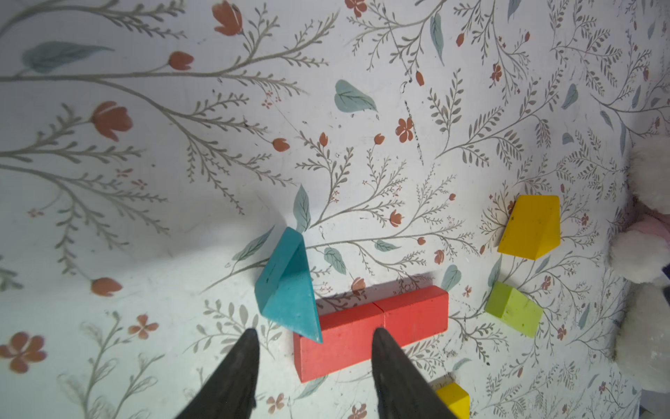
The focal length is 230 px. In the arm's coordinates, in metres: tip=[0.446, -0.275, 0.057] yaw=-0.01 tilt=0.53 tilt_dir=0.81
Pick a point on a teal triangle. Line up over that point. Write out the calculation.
Teal triangle: pixel (284, 291)
Spot straight below the gripper: (301, 310)
Gap right in the image ≈ -0.009 m
Gap up in the image ≈ 0.010 m
Image right, in the arm's axes = (cos(yaw), sin(yaw)) = (cos(-0.01), sin(-0.01)) = (1.000, -0.010)
Image up, in the arm's axes = (-sin(yaw), cos(yaw)) = (0.010, 1.000)
Move = gap right * image right + gap up * image up = -0.009 * (1.000, -0.010) + 0.010 * (0.010, 1.000) = (-0.009, 0.010) m
Goal = tip + move = (0.446, -0.275) + (-0.009, 0.010) = (0.437, -0.265) m
Distance to move = sqrt((-0.009)^2 + 0.010^2) = 0.013 m
Already lined up (within 0.02 m)? 0.013 < 0.02, so yes
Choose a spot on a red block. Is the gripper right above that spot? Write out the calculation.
Red block: pixel (417, 310)
Spot straight below the gripper: (301, 310)
Gap right in the image ≈ 0.090 m
Gap up in the image ≈ -0.026 m
Image right, in the arm's axes = (cos(yaw), sin(yaw)) = (cos(-0.01), sin(-0.01)) = (1.000, -0.010)
Image up, in the arm's axes = (-sin(yaw), cos(yaw)) = (0.010, 1.000)
Move = gap right * image right + gap up * image up = 0.090 * (1.000, -0.010) + (-0.026) * (0.010, 1.000) = (0.090, -0.027) m
Goal = tip + move = (0.446, -0.275) + (0.090, -0.027) = (0.536, -0.302) m
Distance to move = sqrt(0.090^2 + (-0.027)^2) = 0.094 m
Lined up (within 0.02 m)? 0.094 >= 0.02, so no
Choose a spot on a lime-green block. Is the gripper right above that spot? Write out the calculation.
Lime-green block: pixel (510, 306)
Spot straight below the gripper: (301, 310)
Gap right in the image ≈ 0.197 m
Gap up in the image ≈ -0.043 m
Image right, in the arm's axes = (cos(yaw), sin(yaw)) = (cos(-0.01), sin(-0.01)) = (1.000, -0.010)
Image up, in the arm's axes = (-sin(yaw), cos(yaw)) = (0.010, 1.000)
Move = gap right * image right + gap up * image up = 0.197 * (1.000, -0.010) + (-0.043) * (0.010, 1.000) = (0.197, -0.045) m
Goal = tip + move = (0.446, -0.275) + (0.197, -0.045) = (0.643, -0.320) m
Distance to move = sqrt(0.197^2 + (-0.045)^2) = 0.202 m
Lined up (within 0.02 m)? 0.202 >= 0.02, so no
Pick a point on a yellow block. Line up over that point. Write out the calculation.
Yellow block: pixel (531, 236)
Spot straight below the gripper: (301, 310)
Gap right in the image ≈ 0.203 m
Gap up in the image ≈ 0.017 m
Image right, in the arm's axes = (cos(yaw), sin(yaw)) = (cos(-0.01), sin(-0.01)) = (1.000, -0.010)
Image up, in the arm's axes = (-sin(yaw), cos(yaw)) = (0.010, 1.000)
Move = gap right * image right + gap up * image up = 0.203 * (1.000, -0.010) + 0.017 * (0.010, 1.000) = (0.203, 0.015) m
Goal = tip + move = (0.446, -0.275) + (0.203, 0.015) = (0.649, -0.260) m
Distance to move = sqrt(0.203^2 + 0.015^2) = 0.204 m
Already lined up (within 0.02 m)? 0.204 >= 0.02, so no
